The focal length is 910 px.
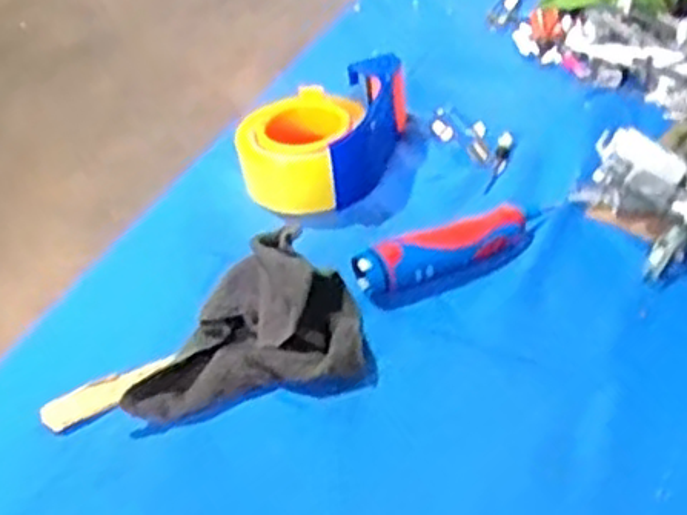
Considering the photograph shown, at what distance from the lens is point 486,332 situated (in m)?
0.574

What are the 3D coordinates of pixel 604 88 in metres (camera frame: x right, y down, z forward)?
(0.230, -0.149, 0.793)

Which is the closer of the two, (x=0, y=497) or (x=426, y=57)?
(x=0, y=497)

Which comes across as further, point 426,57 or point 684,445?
point 426,57

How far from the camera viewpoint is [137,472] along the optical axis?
51.9 cm

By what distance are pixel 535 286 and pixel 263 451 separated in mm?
210

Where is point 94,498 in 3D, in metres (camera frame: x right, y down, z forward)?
(-0.137, 0.133, 0.508)

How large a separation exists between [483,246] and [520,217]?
0.035 metres

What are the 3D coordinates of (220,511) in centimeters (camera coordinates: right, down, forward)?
(-6.6, 13.7, 49.8)

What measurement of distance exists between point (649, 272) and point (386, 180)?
217mm

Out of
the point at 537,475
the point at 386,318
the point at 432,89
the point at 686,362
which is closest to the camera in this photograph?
the point at 537,475

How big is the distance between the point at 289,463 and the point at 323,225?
21.6 cm

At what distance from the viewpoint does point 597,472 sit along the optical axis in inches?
19.11

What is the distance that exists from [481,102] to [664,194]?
0.229 m

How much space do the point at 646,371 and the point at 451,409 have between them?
0.119m

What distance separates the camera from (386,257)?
1.994ft

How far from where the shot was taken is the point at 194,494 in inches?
19.98

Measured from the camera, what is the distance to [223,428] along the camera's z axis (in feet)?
1.764

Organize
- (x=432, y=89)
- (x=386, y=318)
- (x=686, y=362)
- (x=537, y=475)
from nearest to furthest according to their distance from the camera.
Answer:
(x=537, y=475) < (x=686, y=362) < (x=386, y=318) < (x=432, y=89)

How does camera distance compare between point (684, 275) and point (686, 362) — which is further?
point (684, 275)

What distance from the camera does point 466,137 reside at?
0.749m

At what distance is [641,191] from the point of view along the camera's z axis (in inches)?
24.85

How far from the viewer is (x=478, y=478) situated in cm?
49.0
